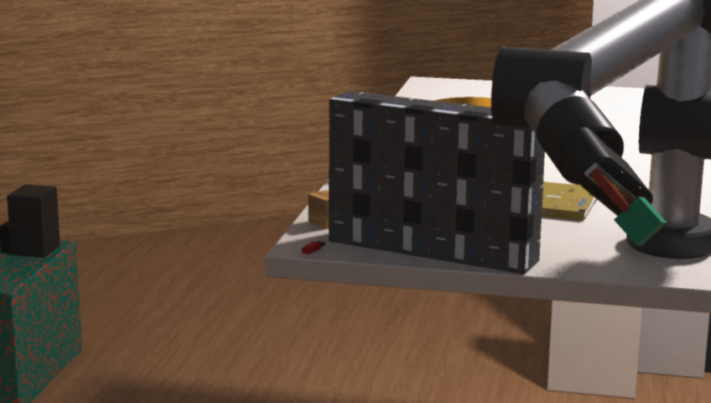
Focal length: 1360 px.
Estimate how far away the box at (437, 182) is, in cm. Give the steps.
Physical span ≈ 28.6 cm
Endpoints: (329, 170), (542, 194)
Apparent span = √((542 − 329)² + (194 − 170)²) = 214 px
Distance from the camera = focal length × physical span ÷ apparent span = 1360 × 28.6 ÷ 214 = 181.8 cm
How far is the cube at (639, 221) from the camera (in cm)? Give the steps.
Physical span ≈ 3.6 cm
Endpoints: (626, 233), (654, 208)
Apparent span = √((654 − 626)² + (233 − 208)²) = 38 px
Distance from the camera = focal length × physical span ÷ apparent span = 1360 × 3.6 ÷ 38 = 128.8 cm
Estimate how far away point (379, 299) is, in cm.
401.7
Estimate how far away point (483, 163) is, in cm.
170.7
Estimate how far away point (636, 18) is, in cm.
163.0
